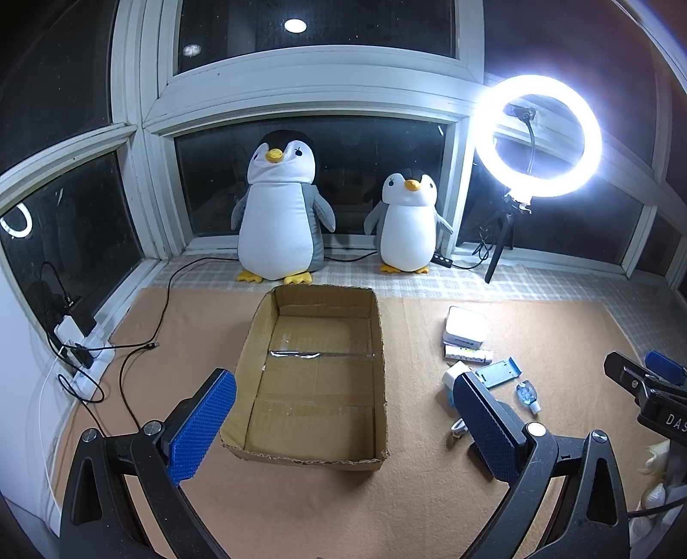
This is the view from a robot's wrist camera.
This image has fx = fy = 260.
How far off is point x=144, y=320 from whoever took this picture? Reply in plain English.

Somewhere near 41.8 cm.

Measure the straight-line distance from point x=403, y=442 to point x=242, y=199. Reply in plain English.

Close to 50.8 cm.

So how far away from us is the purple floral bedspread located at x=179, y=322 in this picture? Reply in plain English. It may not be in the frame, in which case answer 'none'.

none

